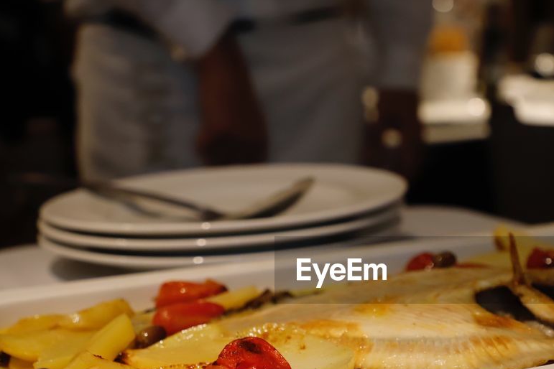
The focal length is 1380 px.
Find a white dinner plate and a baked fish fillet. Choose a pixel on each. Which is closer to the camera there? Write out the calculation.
White dinner plate: at (232, 197), depth ≈ 107.6 cm
Baked fish fillet: at (417, 329), depth ≈ 70.8 cm
Comparison: 70.8 < 107.6
Answer: baked fish fillet
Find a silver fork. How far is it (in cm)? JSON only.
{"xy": [206, 212], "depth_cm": 97.3}
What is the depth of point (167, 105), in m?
1.390
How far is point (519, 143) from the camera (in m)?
1.439
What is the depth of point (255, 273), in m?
0.854
